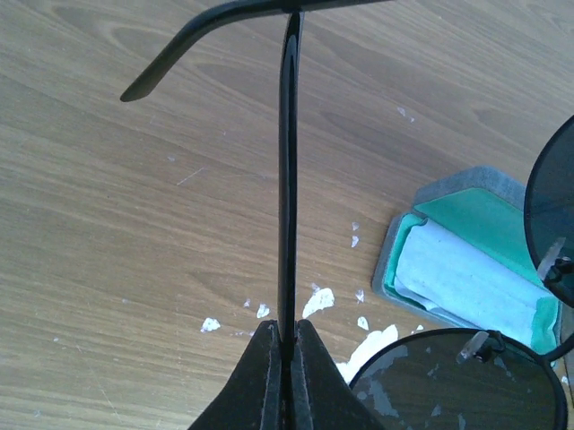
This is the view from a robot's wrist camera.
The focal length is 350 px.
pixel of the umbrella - umbrella not visible
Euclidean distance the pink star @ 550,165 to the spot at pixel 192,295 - no pink star visible
